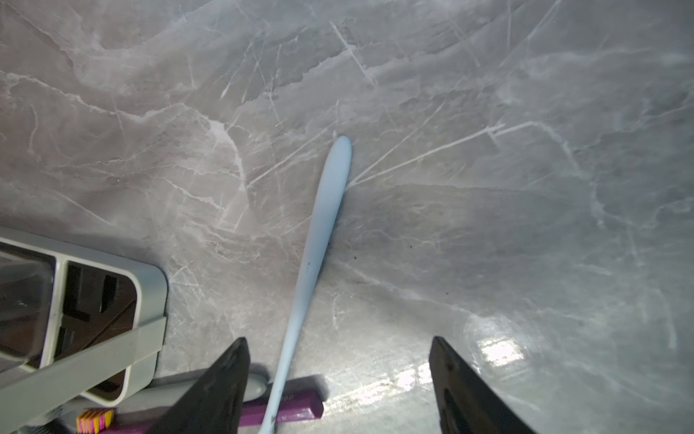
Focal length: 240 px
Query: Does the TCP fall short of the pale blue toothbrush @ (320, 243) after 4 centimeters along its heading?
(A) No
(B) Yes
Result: (B)
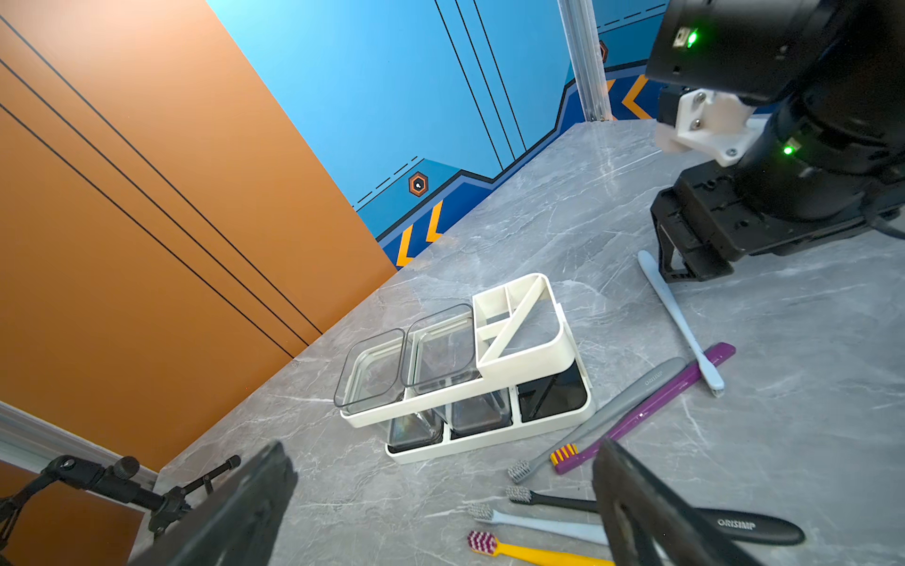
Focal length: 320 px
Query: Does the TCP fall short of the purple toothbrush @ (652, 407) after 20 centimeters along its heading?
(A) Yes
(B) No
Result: (B)
